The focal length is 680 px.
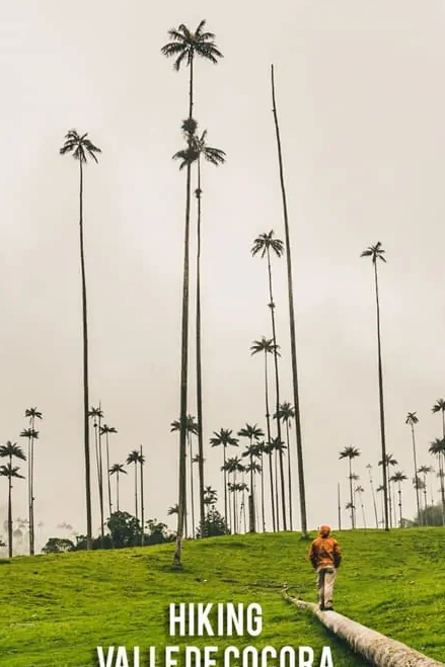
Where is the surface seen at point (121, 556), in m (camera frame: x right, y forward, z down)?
(-7.50, 49.75, 16.50)

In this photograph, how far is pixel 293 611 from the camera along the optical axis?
71.5ft

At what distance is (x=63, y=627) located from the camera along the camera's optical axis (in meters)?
22.7

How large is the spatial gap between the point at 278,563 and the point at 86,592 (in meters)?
14.4

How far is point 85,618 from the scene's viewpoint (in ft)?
82.8

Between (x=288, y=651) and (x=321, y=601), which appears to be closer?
(x=288, y=651)

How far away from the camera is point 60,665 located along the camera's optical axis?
1580 cm

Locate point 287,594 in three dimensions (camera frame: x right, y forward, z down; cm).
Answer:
(280, 2905, 1128)

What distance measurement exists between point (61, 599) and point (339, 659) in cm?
2303

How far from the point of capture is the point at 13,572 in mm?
42437

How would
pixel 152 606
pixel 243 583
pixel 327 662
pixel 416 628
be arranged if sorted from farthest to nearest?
pixel 243 583, pixel 152 606, pixel 416 628, pixel 327 662

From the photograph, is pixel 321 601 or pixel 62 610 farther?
pixel 62 610

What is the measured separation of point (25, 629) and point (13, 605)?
29.2 feet

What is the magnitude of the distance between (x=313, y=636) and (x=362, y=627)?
260cm

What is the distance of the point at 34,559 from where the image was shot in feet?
166

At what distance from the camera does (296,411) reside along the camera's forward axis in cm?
5504

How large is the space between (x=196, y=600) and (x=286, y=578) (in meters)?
9.63

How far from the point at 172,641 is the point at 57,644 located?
387cm

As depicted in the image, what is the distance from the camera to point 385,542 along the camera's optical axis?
180 ft

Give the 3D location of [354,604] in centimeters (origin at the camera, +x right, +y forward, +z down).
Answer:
(420, 2152, 868)

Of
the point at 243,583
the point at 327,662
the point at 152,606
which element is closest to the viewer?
the point at 327,662

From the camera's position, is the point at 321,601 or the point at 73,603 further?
the point at 73,603

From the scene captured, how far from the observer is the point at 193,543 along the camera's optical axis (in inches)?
2212
